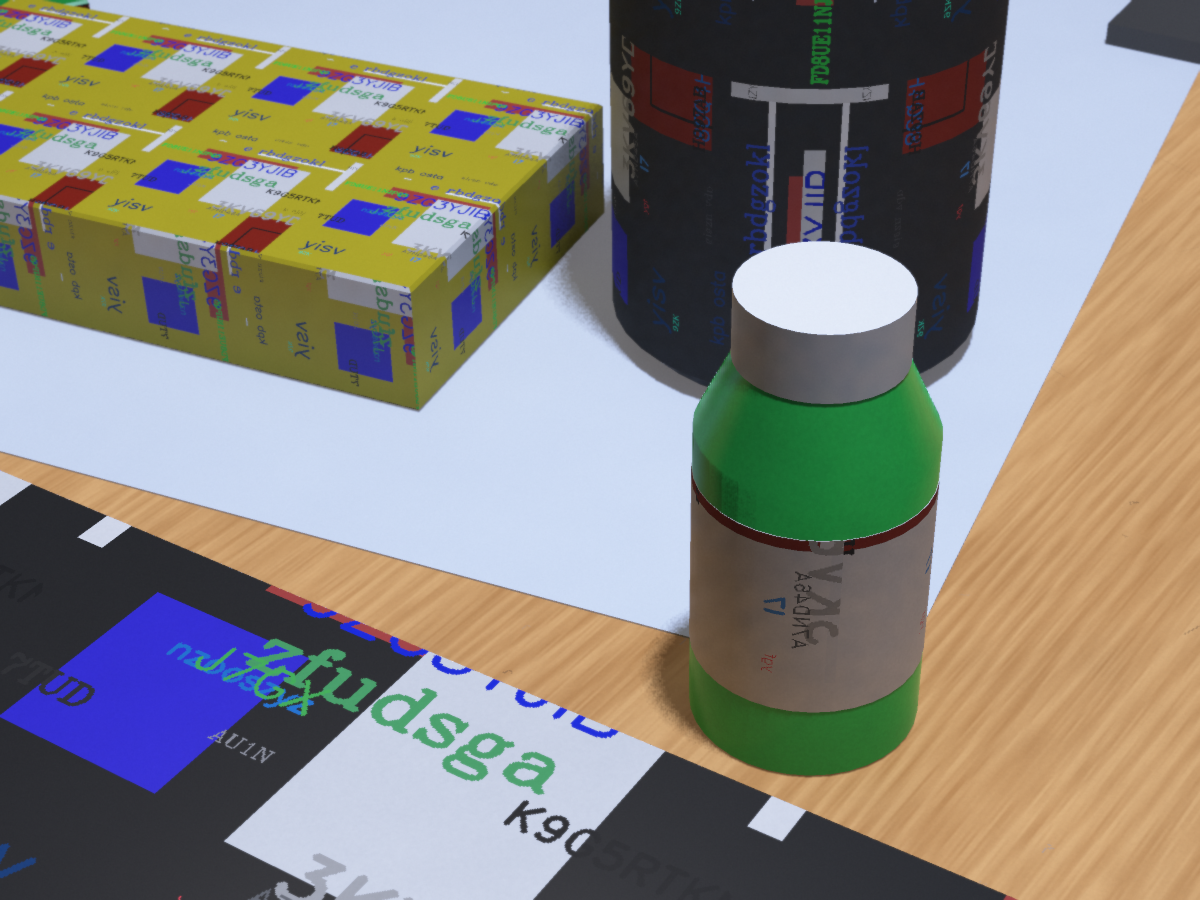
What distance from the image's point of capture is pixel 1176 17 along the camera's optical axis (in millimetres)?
634

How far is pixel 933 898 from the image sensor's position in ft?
0.935

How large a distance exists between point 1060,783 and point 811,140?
140 mm

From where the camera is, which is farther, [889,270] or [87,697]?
[889,270]

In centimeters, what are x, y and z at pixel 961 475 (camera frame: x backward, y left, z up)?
(-45.5, -7.7, -0.5)

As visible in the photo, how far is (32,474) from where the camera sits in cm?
46.0

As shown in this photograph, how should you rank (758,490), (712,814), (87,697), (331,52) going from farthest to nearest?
1. (331,52)
2. (758,490)
3. (87,697)
4. (712,814)

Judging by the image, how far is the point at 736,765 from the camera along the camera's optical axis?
383 millimetres

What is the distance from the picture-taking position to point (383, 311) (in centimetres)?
46.6

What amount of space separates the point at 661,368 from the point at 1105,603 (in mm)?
122

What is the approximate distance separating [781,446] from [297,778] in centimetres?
9.5

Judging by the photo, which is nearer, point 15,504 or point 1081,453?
point 15,504

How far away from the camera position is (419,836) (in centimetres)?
29.6

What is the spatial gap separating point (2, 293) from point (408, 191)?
10.4cm

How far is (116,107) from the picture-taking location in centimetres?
53.6

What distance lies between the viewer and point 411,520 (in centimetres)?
44.4

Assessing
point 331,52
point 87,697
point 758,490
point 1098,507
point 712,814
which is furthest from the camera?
point 331,52

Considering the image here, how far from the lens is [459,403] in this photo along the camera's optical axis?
480mm

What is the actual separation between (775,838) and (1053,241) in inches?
11.01

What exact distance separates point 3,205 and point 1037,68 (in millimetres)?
299

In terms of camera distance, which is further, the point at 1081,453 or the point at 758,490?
the point at 1081,453

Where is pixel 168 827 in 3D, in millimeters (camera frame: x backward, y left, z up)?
(-298, 60, -53)

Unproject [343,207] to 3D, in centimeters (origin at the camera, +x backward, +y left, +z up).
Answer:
(-49.0, 5.9, 5.6)
